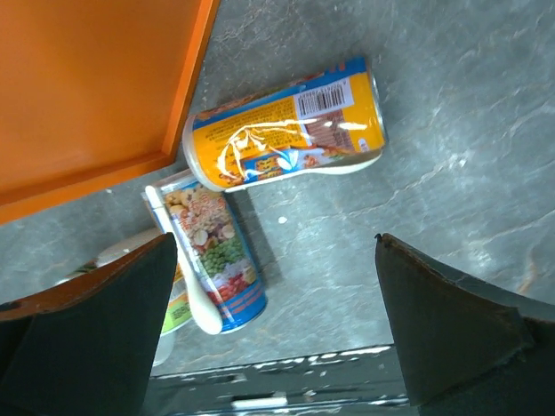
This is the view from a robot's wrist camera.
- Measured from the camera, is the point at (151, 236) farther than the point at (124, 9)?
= Yes
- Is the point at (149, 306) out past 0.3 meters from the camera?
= No
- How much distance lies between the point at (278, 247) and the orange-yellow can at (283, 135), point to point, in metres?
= 0.132
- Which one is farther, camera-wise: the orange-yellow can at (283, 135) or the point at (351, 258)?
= point at (351, 258)
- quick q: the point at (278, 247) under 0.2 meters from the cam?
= No
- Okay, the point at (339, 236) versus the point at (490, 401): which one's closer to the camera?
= point at (490, 401)
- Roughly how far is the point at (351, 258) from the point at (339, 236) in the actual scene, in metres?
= 0.023
